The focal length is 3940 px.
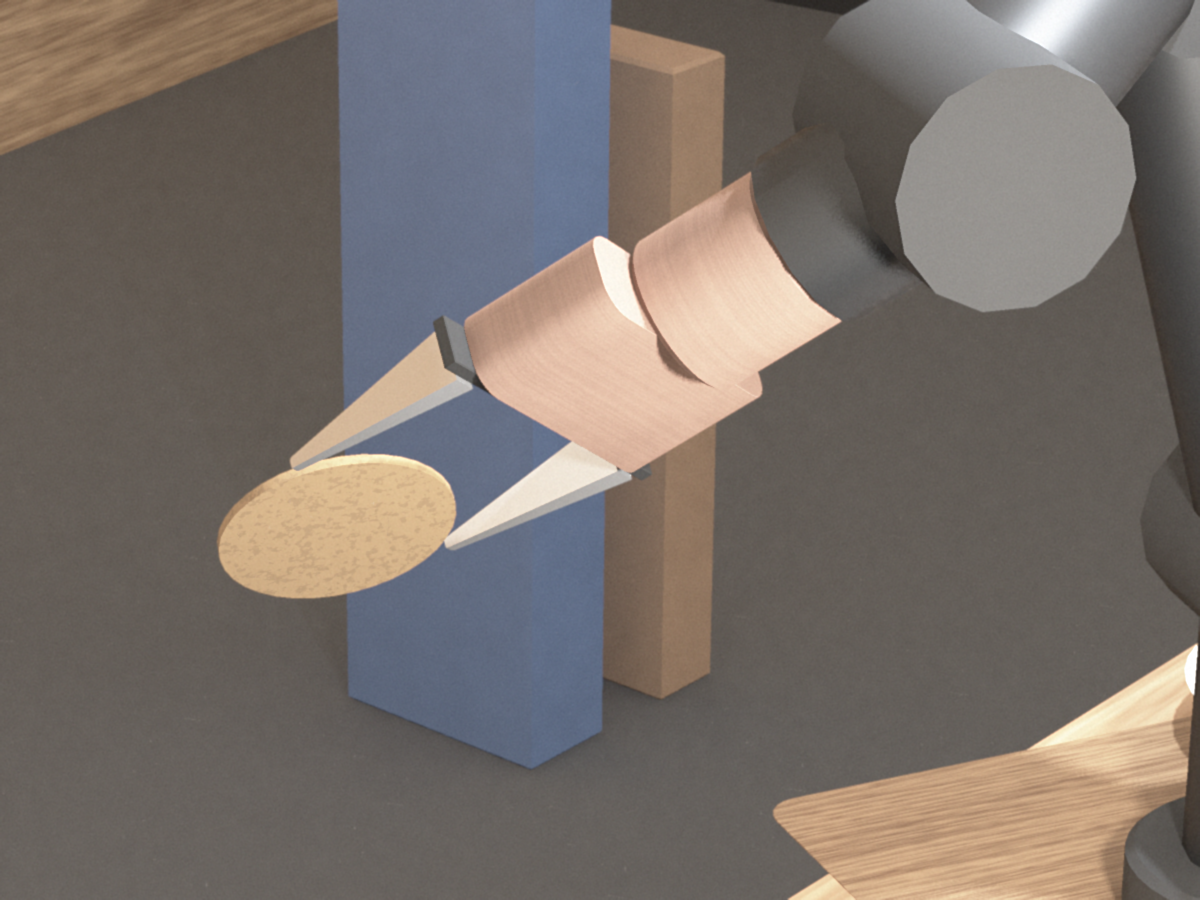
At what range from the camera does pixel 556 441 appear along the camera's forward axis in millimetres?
3370

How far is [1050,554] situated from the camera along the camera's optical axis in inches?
153.79

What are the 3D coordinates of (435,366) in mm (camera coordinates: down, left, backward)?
(-32, 63, -1502)

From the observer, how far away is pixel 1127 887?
5.865ft

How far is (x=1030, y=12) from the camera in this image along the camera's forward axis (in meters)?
1.469

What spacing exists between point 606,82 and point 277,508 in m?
1.772

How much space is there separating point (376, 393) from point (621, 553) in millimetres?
2060

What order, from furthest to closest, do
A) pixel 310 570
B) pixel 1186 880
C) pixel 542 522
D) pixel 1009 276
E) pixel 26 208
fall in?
1. pixel 26 208
2. pixel 542 522
3. pixel 1186 880
4. pixel 310 570
5. pixel 1009 276

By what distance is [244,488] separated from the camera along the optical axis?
158.83 inches

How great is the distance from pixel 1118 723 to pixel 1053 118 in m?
0.630

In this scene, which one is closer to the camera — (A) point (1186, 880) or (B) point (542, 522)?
(A) point (1186, 880)

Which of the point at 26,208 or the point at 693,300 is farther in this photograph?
the point at 26,208

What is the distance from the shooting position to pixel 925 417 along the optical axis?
4228 mm

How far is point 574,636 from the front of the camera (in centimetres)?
346.5

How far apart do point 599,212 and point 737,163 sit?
5.502ft

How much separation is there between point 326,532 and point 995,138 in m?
0.337

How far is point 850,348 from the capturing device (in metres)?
4.411

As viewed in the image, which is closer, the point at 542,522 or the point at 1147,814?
the point at 1147,814

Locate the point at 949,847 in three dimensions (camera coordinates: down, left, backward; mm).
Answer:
(188, -165, -1860)

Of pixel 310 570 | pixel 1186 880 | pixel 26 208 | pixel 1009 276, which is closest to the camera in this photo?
pixel 1009 276

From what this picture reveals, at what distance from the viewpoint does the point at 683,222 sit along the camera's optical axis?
149.3 centimetres

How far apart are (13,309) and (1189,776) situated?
289.2 cm

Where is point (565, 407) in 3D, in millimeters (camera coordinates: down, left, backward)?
(-16, 13, -1515)
